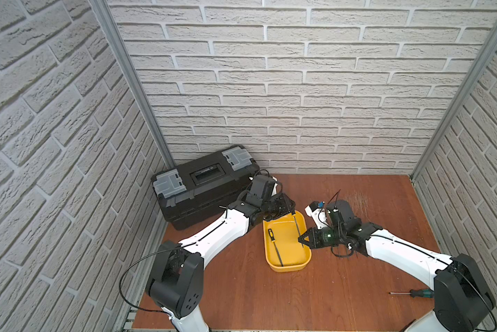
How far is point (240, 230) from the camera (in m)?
0.61
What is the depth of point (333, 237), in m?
0.73
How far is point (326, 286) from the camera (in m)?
0.89
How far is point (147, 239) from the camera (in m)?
1.04
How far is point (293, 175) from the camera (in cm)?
124.0
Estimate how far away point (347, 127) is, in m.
1.07
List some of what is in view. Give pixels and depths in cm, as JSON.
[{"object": "black plastic toolbox", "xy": [198, 192], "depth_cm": 94.1}]
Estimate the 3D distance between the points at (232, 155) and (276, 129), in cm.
22.2
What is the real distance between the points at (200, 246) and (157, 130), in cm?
75.6
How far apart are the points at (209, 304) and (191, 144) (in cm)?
69.2
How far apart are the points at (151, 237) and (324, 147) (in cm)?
85.1
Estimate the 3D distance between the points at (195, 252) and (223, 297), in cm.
44.7
